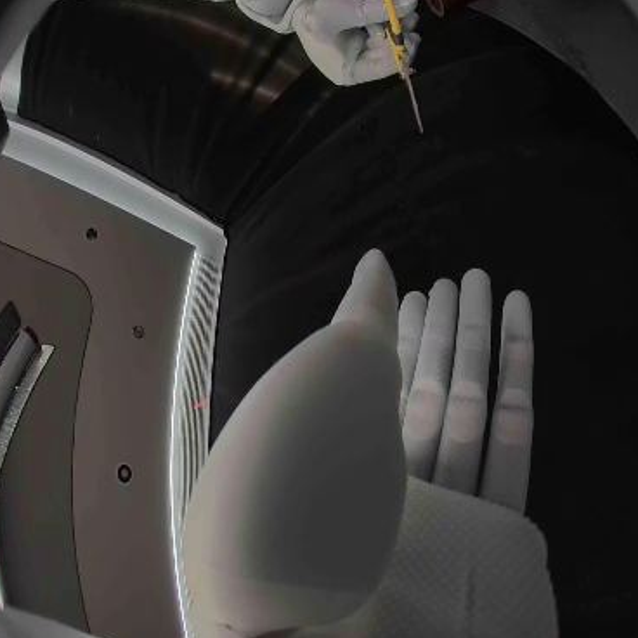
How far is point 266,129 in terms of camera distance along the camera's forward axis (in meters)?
1.300

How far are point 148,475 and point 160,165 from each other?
1610 mm

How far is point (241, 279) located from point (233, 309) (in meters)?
0.153

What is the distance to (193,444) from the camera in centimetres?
127.4

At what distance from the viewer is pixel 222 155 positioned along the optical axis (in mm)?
1407

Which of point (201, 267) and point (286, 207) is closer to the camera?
point (286, 207)

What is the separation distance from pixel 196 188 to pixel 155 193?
314 mm

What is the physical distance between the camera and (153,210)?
4.678ft

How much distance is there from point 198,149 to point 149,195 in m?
0.453

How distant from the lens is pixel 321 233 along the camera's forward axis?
91.4 centimetres

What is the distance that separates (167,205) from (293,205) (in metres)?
1.095

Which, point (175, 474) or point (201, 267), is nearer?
point (175, 474)

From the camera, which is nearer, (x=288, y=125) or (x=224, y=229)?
(x=288, y=125)

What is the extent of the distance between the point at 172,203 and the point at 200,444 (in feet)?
4.548

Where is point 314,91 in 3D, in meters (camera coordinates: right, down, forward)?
(-0.048, -1.024, 1.117)

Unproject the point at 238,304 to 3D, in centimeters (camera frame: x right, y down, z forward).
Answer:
(-47.9, -7.7, 137.1)

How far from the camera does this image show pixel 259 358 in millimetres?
1069

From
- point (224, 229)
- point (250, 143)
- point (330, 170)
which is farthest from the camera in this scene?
point (224, 229)

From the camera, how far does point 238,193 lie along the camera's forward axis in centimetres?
167.9

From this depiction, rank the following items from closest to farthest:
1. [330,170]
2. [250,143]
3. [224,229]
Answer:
1. [330,170]
2. [250,143]
3. [224,229]

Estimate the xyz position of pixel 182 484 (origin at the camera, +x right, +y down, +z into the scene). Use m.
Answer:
(-0.865, 0.781, 1.177)

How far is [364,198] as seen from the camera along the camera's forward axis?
774 millimetres

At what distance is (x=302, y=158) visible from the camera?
47.18 inches
